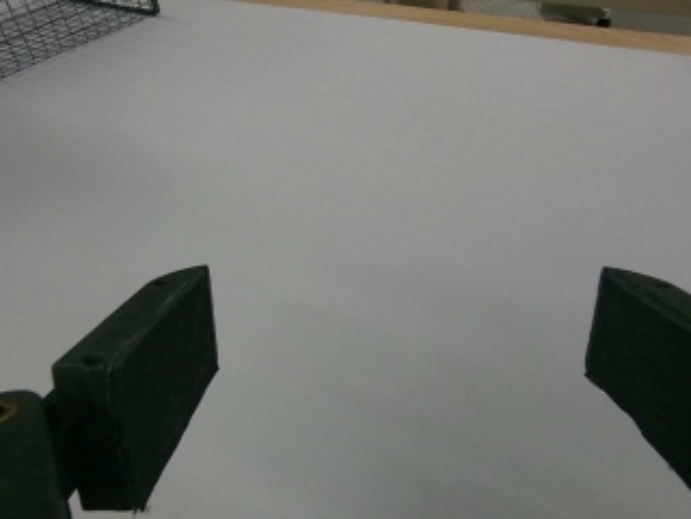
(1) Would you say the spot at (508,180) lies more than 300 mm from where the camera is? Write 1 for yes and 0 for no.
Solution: 0
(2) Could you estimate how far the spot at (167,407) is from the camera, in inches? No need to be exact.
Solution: The depth is 3 in.
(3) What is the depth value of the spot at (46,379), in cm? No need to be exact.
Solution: It's roughly 18 cm from the lens.
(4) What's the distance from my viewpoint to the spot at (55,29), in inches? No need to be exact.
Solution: Its depth is about 18 in.
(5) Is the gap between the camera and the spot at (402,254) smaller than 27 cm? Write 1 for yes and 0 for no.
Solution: 1
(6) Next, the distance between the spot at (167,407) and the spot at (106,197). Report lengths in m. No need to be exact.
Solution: Around 0.21 m.
